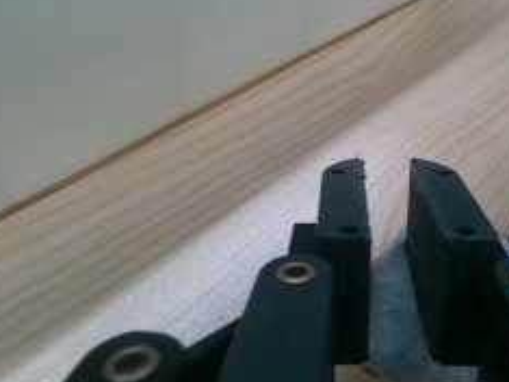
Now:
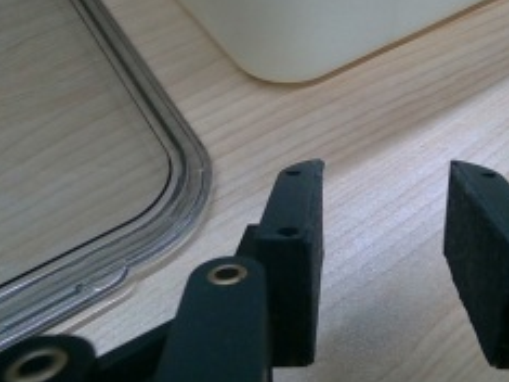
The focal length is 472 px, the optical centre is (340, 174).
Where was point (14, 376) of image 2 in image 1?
on the gripper
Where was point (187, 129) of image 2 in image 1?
out of view
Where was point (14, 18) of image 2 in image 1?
out of view
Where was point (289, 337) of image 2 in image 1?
on the gripper
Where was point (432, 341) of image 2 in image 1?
out of view
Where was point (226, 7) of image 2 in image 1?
out of view
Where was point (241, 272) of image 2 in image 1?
on the gripper
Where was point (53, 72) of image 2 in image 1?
out of view
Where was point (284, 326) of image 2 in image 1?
on the gripper
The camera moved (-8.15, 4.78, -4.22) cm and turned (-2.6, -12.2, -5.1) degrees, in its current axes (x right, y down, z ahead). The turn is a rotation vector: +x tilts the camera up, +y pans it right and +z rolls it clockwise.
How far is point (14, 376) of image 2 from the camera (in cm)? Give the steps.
Same point in image 1: it moves with the camera, so can't triangulate
Estimated depth ~ 5.3 cm
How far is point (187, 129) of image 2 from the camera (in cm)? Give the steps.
Same point in image 1: out of view, so can't triangulate
Estimated depth ~ 16.4 cm
